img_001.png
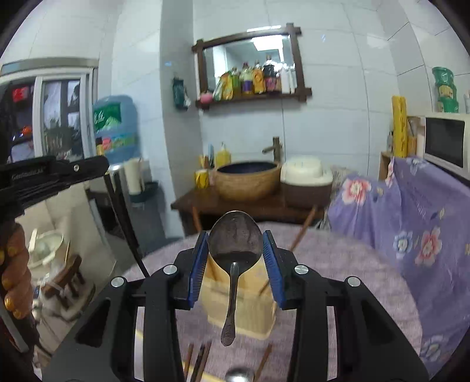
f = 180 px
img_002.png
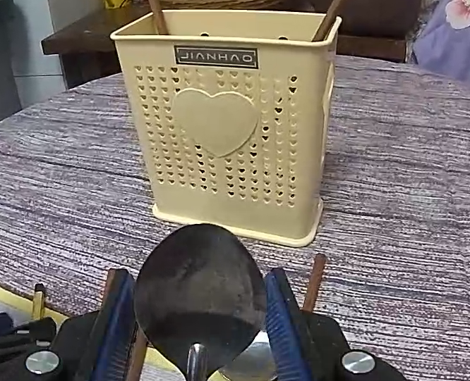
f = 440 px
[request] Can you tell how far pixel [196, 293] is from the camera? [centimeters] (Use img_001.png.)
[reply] Around 7.4 cm
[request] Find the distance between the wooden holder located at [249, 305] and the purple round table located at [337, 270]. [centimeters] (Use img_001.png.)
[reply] Around 29.8 cm
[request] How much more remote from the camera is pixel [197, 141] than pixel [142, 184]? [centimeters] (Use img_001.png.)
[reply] Around 37.3 cm
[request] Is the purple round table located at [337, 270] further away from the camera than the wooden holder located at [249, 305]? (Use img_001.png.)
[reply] Yes
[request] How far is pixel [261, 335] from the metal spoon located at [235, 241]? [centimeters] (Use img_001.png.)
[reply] Around 28.0 cm
